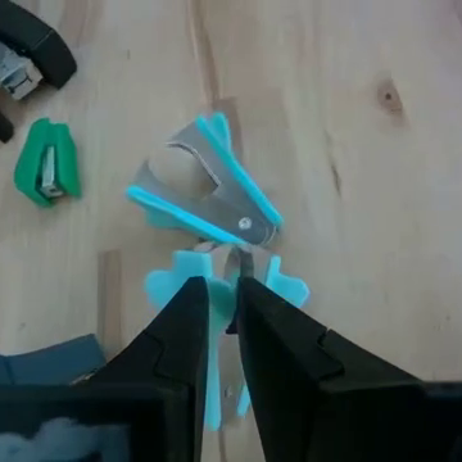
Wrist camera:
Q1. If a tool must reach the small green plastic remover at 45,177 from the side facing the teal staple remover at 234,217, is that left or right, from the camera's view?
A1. Right

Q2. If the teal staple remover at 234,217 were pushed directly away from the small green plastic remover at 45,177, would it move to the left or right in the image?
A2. Right

